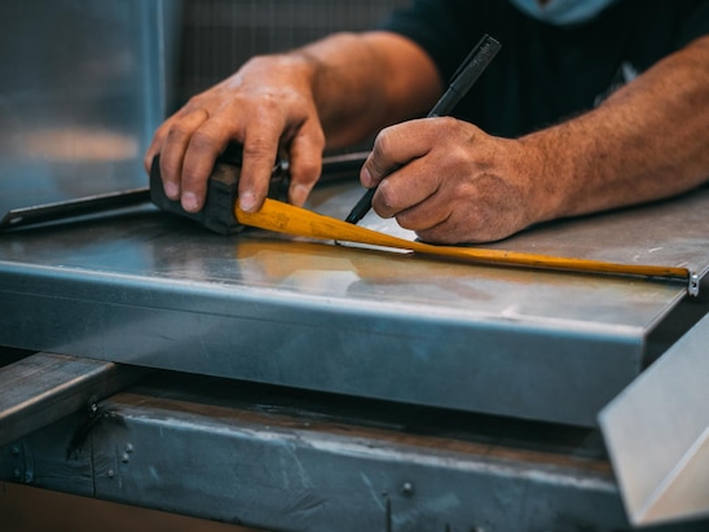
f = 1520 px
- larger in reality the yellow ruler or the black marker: The yellow ruler
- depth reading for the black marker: 0.891 m
